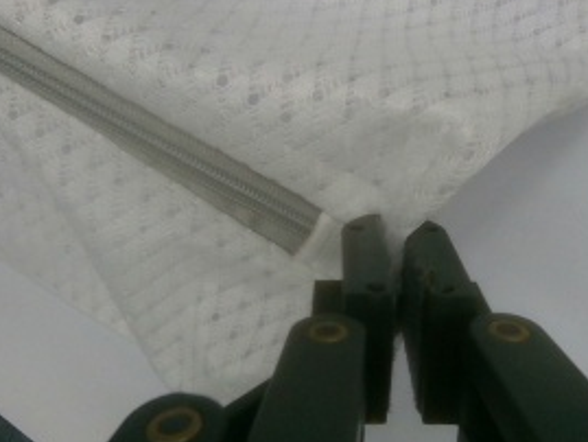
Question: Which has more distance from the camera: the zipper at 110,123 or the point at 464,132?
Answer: The zipper at 110,123, it's more distant.

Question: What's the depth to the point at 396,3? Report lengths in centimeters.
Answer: It's 13.2 centimeters away.

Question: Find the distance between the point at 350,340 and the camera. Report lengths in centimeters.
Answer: It's 6.7 centimeters away.

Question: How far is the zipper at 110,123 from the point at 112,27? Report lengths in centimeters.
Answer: About 2.5 centimeters.

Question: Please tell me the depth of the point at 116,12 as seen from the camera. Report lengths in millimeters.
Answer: The camera is 131 millimeters from the point at 116,12.

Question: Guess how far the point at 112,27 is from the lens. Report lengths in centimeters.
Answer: About 12.7 centimeters from the camera.

